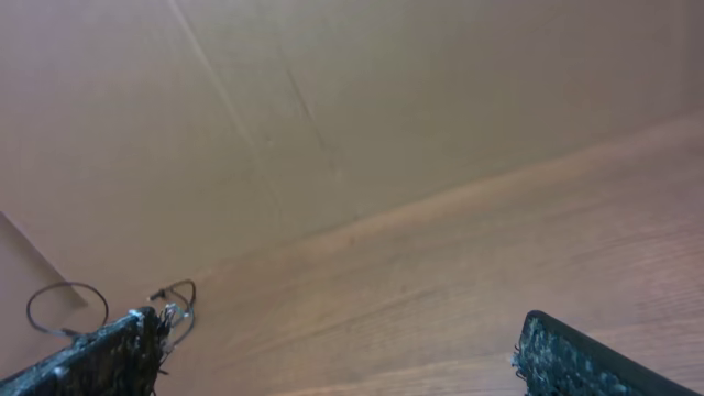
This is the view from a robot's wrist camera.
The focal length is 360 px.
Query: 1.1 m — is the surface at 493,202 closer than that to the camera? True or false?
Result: true
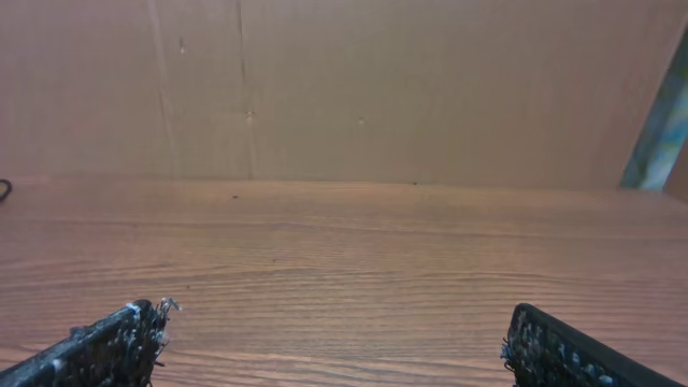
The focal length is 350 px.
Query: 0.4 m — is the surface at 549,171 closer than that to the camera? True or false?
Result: false
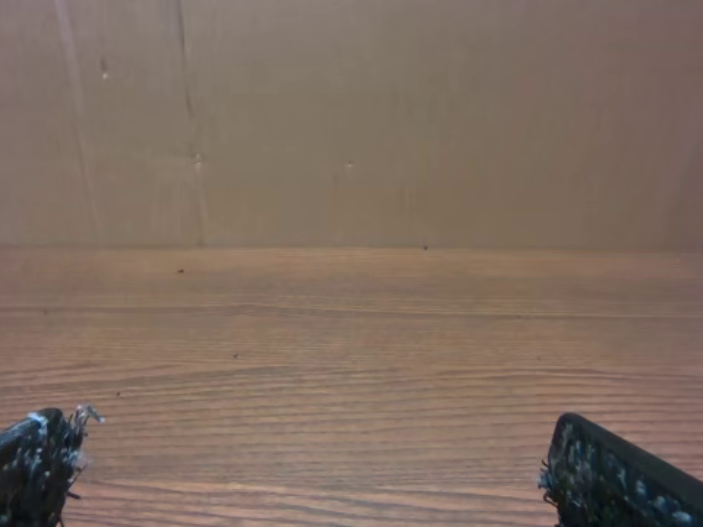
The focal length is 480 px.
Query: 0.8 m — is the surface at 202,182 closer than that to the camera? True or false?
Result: true
